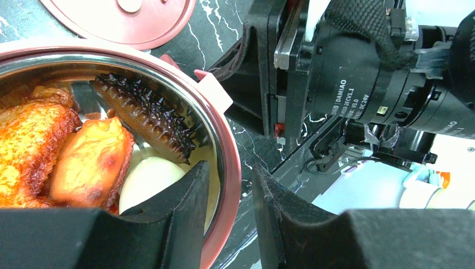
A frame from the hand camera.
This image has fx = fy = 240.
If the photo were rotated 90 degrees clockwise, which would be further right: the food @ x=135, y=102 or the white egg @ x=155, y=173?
the food
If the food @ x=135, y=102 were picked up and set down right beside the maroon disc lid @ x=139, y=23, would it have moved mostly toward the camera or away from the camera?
away from the camera
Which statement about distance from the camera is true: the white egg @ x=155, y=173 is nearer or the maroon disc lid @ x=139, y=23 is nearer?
the white egg is nearer
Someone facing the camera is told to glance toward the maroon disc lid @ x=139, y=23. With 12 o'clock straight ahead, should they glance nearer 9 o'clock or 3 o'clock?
3 o'clock
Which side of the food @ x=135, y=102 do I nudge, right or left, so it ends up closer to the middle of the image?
left
